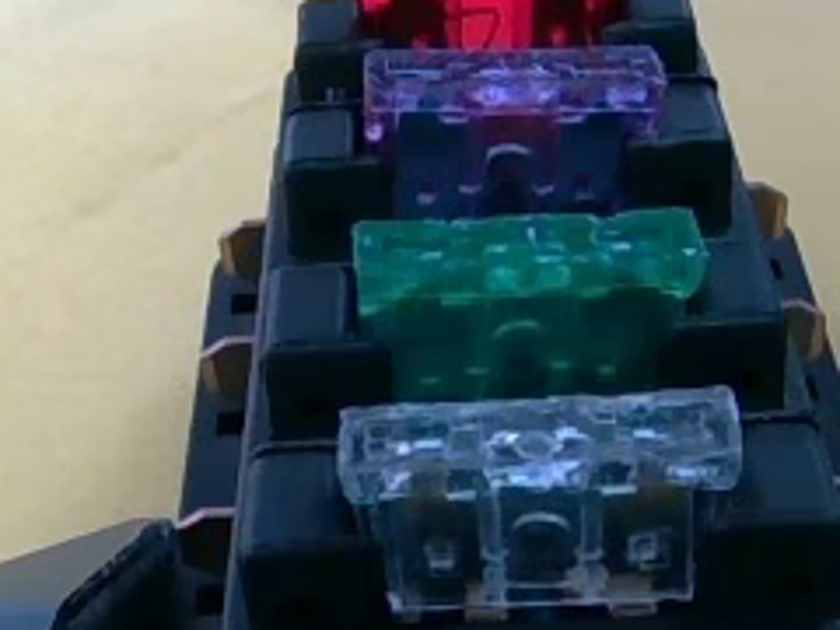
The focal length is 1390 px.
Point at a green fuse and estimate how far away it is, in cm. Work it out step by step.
Pixel: (544, 302)
Opposite edges: (360, 313), (689, 299)
Size in the image = √((689 − 360)² + (313 − 299)²) = 329 px
Real size ≈ 2.0 cm
Distance = focal length × real size / size in the image = 1390 × 2.0 / 329 = 8.4 cm
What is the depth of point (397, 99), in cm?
10.2
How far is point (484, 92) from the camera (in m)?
0.103
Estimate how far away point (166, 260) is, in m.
0.152
